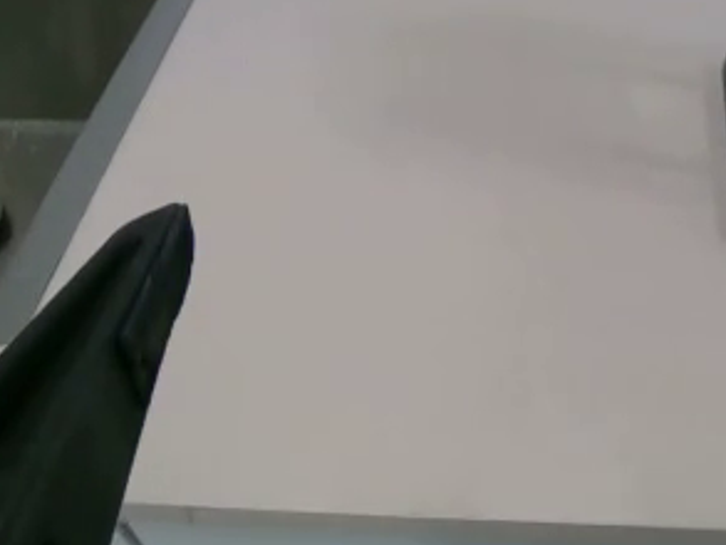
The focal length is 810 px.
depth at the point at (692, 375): 31.5 cm
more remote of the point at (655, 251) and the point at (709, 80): the point at (709, 80)
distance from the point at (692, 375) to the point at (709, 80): 20.5 cm
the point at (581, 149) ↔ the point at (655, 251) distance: 7.6 cm
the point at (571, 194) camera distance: 38.8 cm
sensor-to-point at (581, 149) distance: 41.0 cm
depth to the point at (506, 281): 35.6 cm
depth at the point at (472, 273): 36.0 cm
